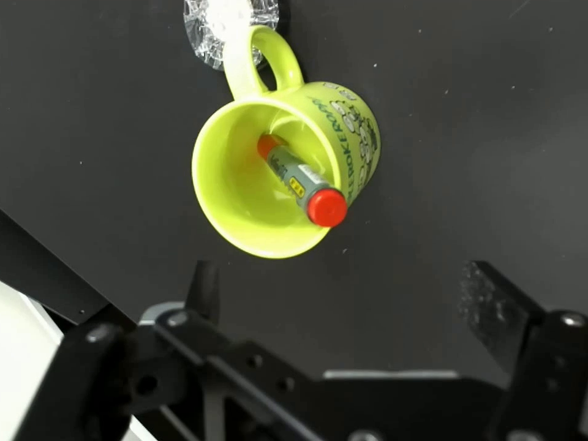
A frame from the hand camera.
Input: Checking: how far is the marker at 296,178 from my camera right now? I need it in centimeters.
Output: about 22.7 centimeters
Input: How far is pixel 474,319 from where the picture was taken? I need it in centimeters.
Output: about 15.5 centimeters
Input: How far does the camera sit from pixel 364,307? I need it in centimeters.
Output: about 35.4 centimeters
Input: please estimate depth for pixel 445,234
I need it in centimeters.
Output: about 30.9 centimeters
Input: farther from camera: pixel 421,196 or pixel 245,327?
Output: pixel 245,327
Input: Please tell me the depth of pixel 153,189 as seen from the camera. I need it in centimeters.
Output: about 38.9 centimeters
